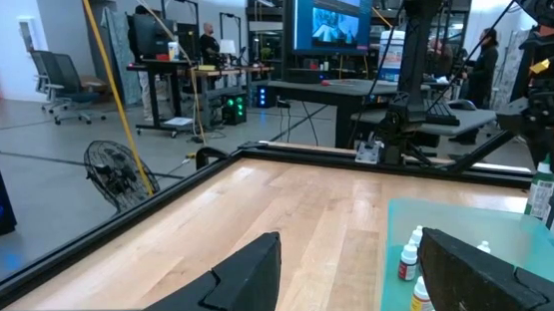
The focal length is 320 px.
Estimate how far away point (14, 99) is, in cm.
461.1
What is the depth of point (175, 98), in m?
4.29
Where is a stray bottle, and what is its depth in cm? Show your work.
Pixel: (409, 252)
Edge pixels: (405, 280), (410, 245)
Apparent size = √((410 − 405)² + (280 − 245)²) = 35 px
Real size ≈ 4.2 cm
Distance from the camera = focal length × real size / apparent size = 320 × 4.2 / 35 = 38.4 cm
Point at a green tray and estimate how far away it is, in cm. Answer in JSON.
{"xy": [522, 243], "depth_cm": 42.0}
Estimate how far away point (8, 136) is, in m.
3.90
